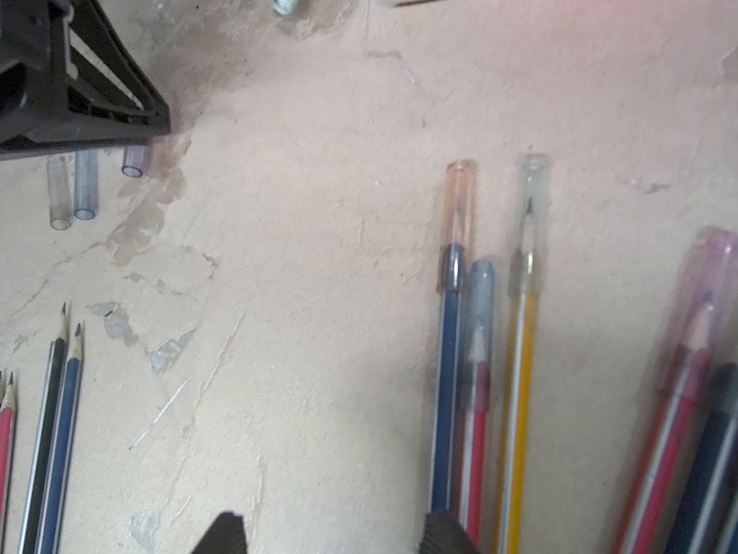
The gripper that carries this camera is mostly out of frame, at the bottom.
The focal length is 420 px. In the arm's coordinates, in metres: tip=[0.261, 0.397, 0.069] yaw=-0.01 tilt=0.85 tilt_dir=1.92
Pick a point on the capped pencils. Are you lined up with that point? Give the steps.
Capped pencils: pixel (714, 420)
Where the gripper would land, going straight down: (396, 513)
Error right in the image ≈ 0.092 m
Error up in the image ≈ 0.027 m
Image right, in the arm's axes = (cos(yaw), sin(yaw)) = (cos(-0.01), sin(-0.01)) = (1.000, -0.010)
Image up, in the arm's axes = (-sin(yaw), cos(yaw)) = (0.010, 1.000)
Move = error right × image right + error up × image up = 0.092 × (1.000, -0.010) + 0.027 × (0.010, 1.000) = (0.092, 0.026) m
Goal = tip + move = (0.261, 0.397) + (0.092, 0.026) = (0.353, 0.423) m
Length of the move = √(0.092² + 0.026²) = 0.096 m
Lined up (within 0.02 m)? 0.096 ≥ 0.02, so no
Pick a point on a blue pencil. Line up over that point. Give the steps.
Blue pencil: pixel (448, 386)
Where the gripper would land, going straight down: (396, 513)
Error right in the image ≈ 0.022 m
Error up in the image ≈ 0.038 m
Image right, in the arm's axes = (cos(yaw), sin(yaw)) = (cos(-0.01), sin(-0.01)) = (1.000, -0.010)
Image up, in the arm's axes = (-sin(yaw), cos(yaw)) = (0.010, 1.000)
Move = error right × image right + error up × image up = 0.022 × (1.000, -0.010) + 0.038 × (0.010, 1.000) = (0.022, 0.038) m
Goal = tip + move = (0.261, 0.397) + (0.022, 0.038) = (0.283, 0.435) m
Length of the move = √(0.022² + 0.038²) = 0.044 m
Lined up before the move (within 0.02 m)? 0.044 ≥ 0.02, so no
